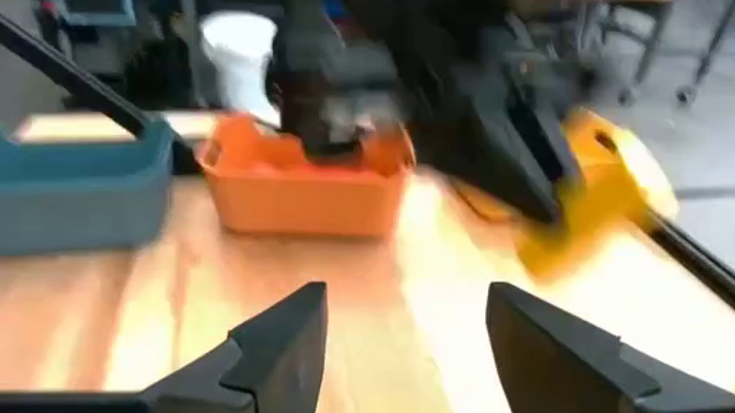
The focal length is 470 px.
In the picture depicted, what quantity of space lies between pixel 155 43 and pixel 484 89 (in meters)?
2.541

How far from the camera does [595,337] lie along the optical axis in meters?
0.074

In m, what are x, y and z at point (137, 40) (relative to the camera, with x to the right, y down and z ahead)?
(-1.144, -0.822, 2.312)

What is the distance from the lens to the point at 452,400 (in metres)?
0.324

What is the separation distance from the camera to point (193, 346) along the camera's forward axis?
0.347 metres

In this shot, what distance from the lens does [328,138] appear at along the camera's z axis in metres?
0.221

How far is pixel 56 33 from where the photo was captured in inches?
84.67

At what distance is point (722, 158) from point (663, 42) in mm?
1247

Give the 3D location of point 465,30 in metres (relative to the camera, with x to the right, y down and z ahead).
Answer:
(0.049, -0.088, 0.234)

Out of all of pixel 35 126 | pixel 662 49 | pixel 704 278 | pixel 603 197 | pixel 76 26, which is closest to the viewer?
pixel 603 197

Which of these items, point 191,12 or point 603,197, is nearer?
point 603,197

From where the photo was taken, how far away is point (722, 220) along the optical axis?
2.109 metres

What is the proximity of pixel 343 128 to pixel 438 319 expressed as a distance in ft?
0.739

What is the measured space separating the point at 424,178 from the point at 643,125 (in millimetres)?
3037

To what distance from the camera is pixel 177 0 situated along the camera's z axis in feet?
7.444

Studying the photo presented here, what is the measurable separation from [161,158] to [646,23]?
3935mm

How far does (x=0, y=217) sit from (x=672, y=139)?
3330 mm

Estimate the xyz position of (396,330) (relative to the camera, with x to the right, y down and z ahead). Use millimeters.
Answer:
(24, 100, 374)

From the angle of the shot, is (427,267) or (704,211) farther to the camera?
(704,211)

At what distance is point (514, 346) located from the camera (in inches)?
3.51

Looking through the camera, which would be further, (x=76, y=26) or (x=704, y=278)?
(x=76, y=26)

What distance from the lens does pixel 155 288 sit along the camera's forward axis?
393mm

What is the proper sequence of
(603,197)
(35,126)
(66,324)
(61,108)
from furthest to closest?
(61,108) > (35,126) > (66,324) > (603,197)
